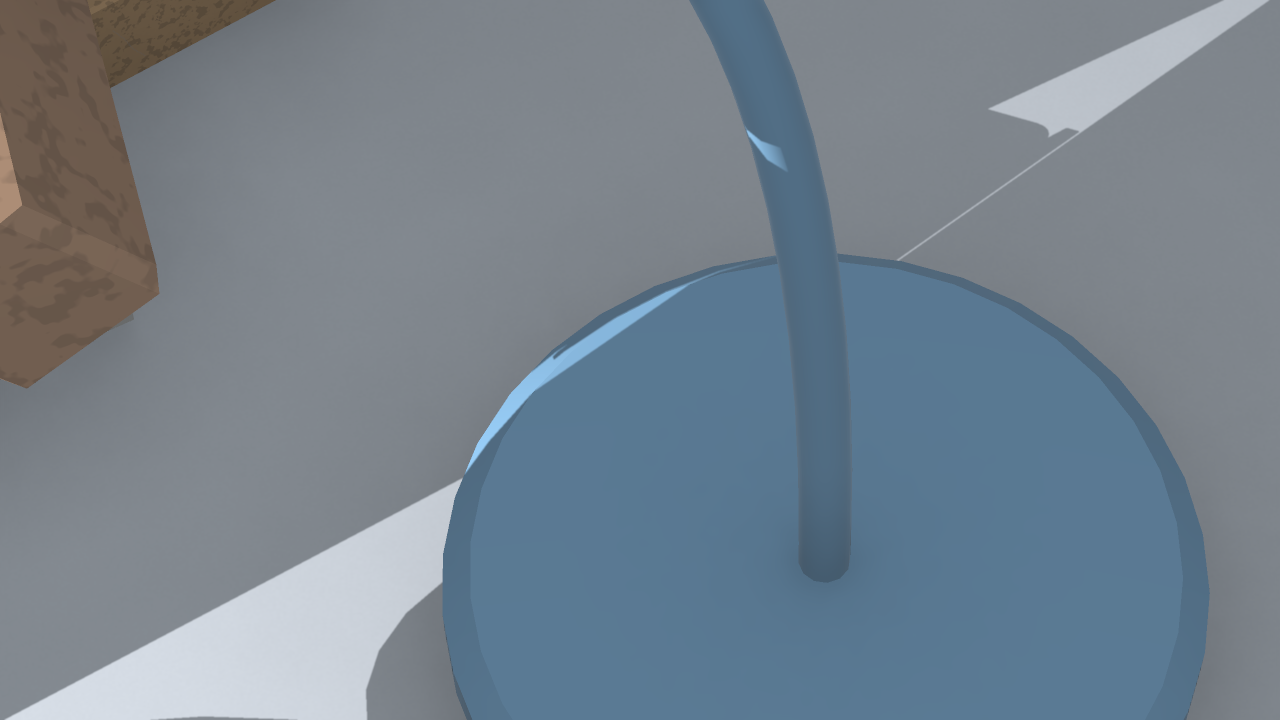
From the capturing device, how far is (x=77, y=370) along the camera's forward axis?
64.1 centimetres

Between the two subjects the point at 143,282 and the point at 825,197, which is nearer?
the point at 143,282

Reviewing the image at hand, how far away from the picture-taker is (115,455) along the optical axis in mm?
631

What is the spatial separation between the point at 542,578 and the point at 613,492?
2.0 cm

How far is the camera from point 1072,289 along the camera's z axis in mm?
646

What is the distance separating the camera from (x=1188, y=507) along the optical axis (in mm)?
606

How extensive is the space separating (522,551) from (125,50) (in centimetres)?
13.6

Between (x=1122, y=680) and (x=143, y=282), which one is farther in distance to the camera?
(x=1122, y=680)

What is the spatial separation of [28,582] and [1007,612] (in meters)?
0.169

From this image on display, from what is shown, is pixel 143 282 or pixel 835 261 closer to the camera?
pixel 143 282

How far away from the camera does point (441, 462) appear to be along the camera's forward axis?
0.629 m

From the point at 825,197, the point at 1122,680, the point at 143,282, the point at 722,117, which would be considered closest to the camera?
the point at 143,282

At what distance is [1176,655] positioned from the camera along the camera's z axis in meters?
0.588

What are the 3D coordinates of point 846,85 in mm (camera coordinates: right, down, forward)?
(39, -52, 671)

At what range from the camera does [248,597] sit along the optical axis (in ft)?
2.021

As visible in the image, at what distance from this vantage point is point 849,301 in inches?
24.57

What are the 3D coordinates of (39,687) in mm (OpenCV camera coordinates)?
(-102, 56, 608)

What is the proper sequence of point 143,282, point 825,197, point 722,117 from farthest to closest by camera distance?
point 722,117, point 825,197, point 143,282

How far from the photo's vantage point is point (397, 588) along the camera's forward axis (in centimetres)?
61.6

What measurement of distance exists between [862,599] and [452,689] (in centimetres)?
7.2

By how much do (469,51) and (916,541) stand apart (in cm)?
14.2

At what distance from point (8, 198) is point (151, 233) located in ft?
0.910

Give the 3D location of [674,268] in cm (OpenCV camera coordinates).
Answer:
(0.6, -1.7, 65.0)
